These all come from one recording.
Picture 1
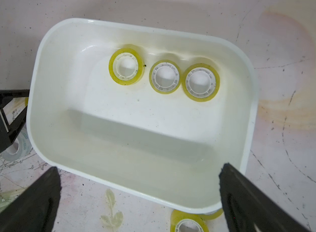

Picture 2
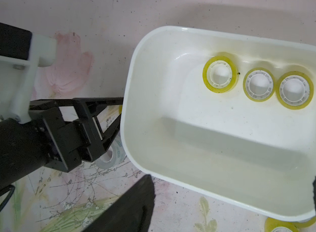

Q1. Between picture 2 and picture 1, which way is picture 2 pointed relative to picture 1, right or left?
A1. left

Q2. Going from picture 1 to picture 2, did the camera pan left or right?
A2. left

